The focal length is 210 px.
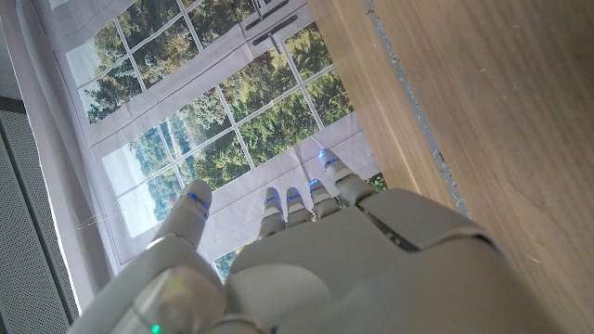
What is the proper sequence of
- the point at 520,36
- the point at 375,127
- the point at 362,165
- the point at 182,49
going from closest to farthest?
the point at 520,36
the point at 375,127
the point at 362,165
the point at 182,49

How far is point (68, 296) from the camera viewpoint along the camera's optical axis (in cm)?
104.3

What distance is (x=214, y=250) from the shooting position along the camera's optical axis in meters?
0.533

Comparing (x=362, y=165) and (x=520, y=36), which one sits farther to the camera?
(x=362, y=165)

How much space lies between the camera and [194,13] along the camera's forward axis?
0.562 meters

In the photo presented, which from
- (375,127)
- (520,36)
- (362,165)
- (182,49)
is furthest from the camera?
(182,49)

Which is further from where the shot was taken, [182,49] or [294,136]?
[182,49]

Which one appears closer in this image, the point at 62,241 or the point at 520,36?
the point at 520,36

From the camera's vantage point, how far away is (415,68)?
0.206m

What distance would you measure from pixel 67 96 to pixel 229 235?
0.632 meters

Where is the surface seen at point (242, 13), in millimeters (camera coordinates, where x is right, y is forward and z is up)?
(-128, 538, 377)

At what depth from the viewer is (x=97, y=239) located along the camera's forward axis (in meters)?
0.580

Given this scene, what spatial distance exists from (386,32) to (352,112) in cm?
27.0

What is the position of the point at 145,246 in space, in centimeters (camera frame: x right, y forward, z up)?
(-39.8, 56.3, -18.6)

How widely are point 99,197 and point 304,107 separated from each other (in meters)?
0.619

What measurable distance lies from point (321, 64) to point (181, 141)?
40.8 cm

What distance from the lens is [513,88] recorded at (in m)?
0.125

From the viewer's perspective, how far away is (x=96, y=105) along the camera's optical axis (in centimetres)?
60.6

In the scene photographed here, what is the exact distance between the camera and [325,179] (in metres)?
0.502

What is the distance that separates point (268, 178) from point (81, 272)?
0.565 meters

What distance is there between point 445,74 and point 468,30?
1.52 inches

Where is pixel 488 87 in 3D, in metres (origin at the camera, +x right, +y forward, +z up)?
(0.132, 0.140, 0.052)

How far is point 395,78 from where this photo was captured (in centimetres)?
24.8
